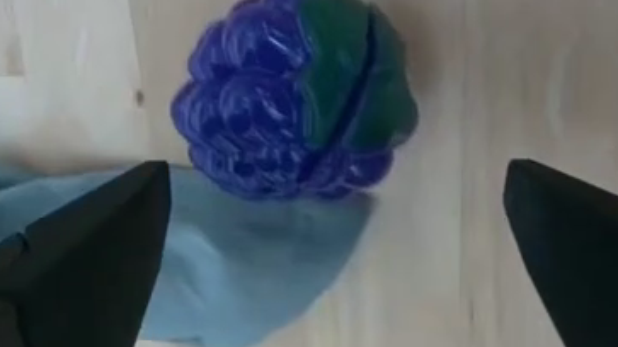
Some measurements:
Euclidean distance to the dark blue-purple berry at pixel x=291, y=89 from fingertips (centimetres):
2.3
